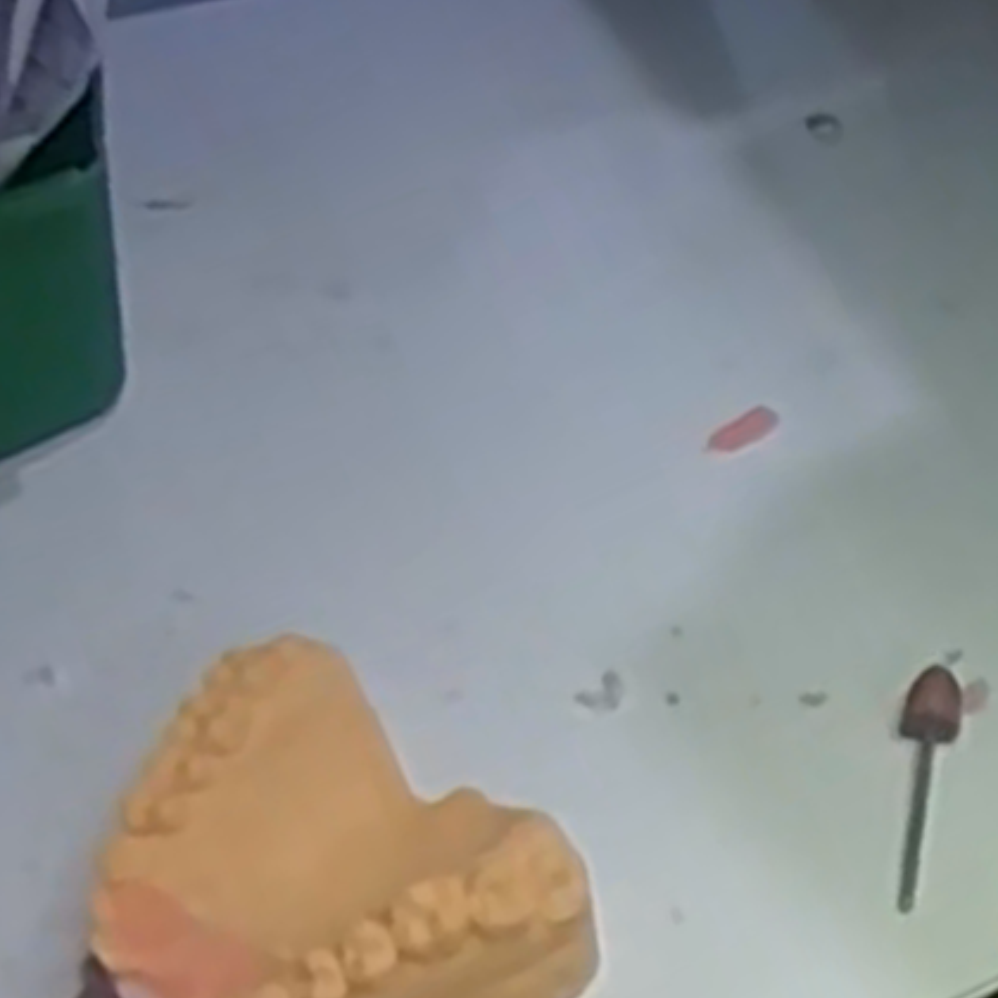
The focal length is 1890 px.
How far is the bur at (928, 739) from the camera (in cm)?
31.4
